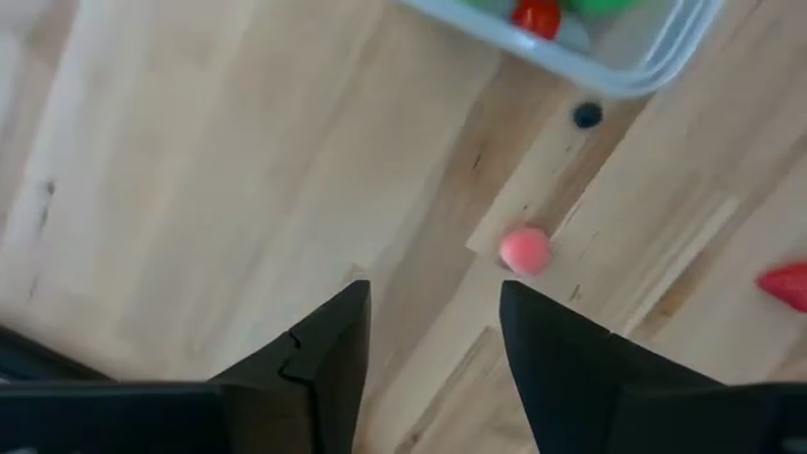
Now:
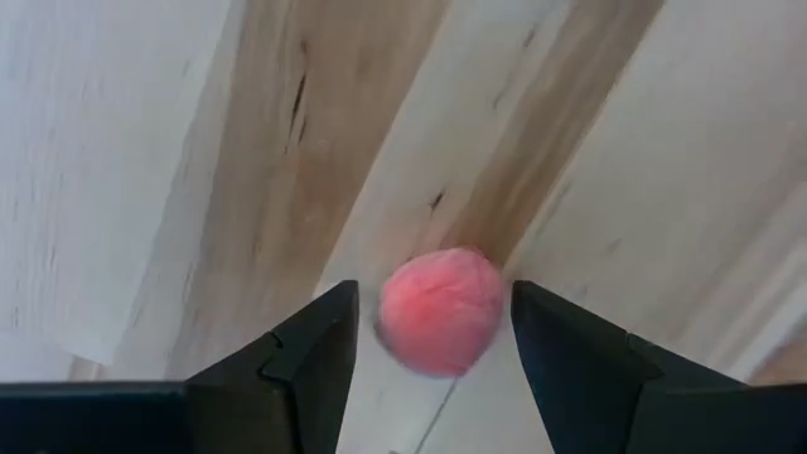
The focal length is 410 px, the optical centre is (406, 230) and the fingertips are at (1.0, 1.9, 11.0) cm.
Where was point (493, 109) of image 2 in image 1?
[552, 173]
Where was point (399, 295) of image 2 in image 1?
[509, 244]
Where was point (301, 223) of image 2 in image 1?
[468, 210]
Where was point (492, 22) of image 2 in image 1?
[554, 142]
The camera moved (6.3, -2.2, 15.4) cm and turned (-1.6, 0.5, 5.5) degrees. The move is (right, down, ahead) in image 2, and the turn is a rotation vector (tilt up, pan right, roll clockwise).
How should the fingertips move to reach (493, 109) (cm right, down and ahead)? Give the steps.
Same point in image 1: (552, 173)
Lens distortion: small
Corrected for the turn = (552, 173) rotated by (1.6, -0.5, -5.5) degrees = (542, 148)
Parallax in x = 542 - 493 = 49 px
Pixels from centre = 542 - 406 = 136 px
Depth = (focal length * move right - pixels from centre * move ahead) / parallax = (410 * 6.3 - 136 * 15.4) / 49 = (2583 - 2094.4) / 49 = 488.6 / 49 = 10.0 cm
Right of the camera = (x - centre x) * depth / focal length = (493 - 406) * 10.0 / 410 = 2.1 cm
Down from the camera = (y - centre y) * depth / focal length = (109 - 230) * 10.0 / 410 = -3.0 cm
From the fingertips = (right, down, depth) - fingertips = (2.1, -3.0, 10.0) - (1.0, 1.9, 11.0) = (1.1, -4.9, -1.0) cm
If I closed now, would that point be between the fingertips? no
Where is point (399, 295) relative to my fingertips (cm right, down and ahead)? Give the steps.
Same point in image 1: (509, 244)
Lens distortion: small
Corrected for the turn = (509, 244) rotated by (1.6, -0.5, -5.5) degrees = (506, 223)
Parallax in x = 506 - 399 = 107 px
Pixels from centre = 506 - 406 = 100 px
Depth = (focal length * move right - pixels from centre * move ahead) / parallax = (410 * 6.3 - 100 * 15.4) / 107 = (2583 - 1540) / 107 = 1043 / 107 = 9.7 cm
Right of the camera = (x - centre x) * depth / focal length = (399 - 406) * 9.7 / 410 = -0.2 cm
Down from the camera = (y - centre y) * depth / focal length = (295 - 230) * 9.7 / 410 = 1.5 cm
From the fingertips = (right, down, depth) - fingertips = (-0.2, 1.5, 9.7) - (1.0, 1.9, 11.0) = (-1.2, -0.4, -1.3) cm
If I closed now, would that point be between the fingertips? yes
